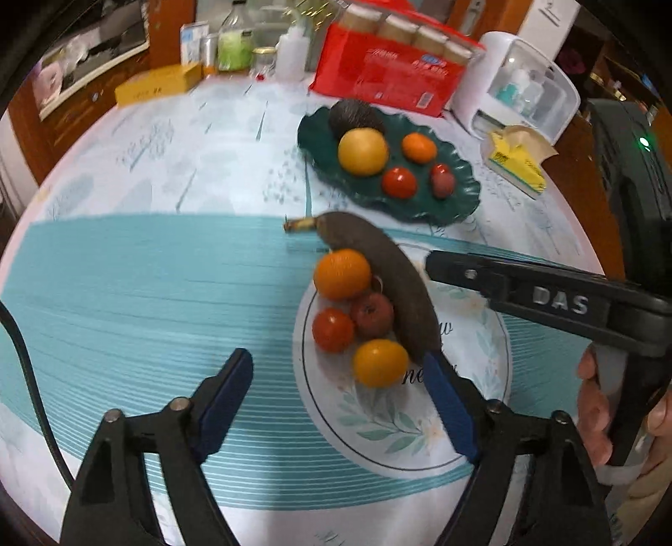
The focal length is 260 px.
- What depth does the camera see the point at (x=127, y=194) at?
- 8 inches.
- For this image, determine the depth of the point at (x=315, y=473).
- 5 inches.
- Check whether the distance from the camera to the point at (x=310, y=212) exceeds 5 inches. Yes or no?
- Yes.
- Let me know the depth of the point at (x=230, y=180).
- 9 inches.
